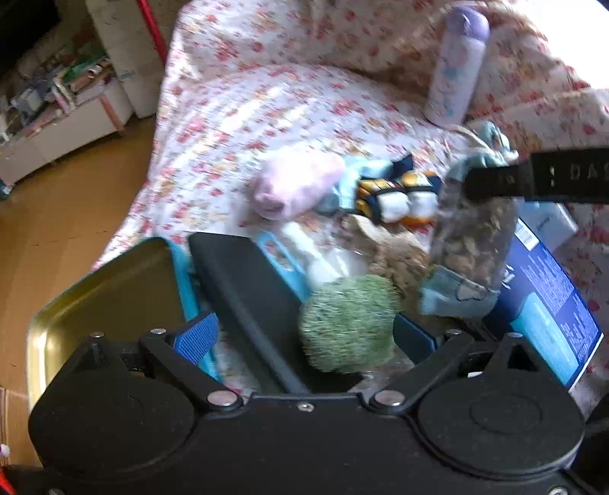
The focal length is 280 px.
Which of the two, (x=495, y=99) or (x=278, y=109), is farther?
(x=278, y=109)

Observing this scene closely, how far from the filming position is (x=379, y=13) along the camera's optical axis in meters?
0.389

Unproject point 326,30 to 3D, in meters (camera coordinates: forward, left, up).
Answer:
(0.473, -0.040, 0.459)

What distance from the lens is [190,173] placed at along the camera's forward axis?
348 mm

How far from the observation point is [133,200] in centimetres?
90.9

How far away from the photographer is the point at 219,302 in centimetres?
19.1

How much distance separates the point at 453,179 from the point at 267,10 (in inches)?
23.04

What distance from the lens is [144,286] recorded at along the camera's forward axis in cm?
25.4

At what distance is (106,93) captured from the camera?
95.9 centimetres

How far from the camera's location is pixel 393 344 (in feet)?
0.504

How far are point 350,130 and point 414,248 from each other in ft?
0.701

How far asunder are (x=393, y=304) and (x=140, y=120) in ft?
5.272

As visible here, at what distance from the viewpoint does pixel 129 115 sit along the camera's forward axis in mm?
1175

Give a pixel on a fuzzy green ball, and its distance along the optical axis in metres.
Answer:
[348, 324], 0.149 metres

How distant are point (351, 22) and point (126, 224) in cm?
58.3

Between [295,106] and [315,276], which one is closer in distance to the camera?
[315,276]

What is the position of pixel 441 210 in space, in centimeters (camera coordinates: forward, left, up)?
(15.5, -7.9, 2.2)

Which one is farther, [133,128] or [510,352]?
[133,128]

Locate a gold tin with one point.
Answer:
(113, 297)
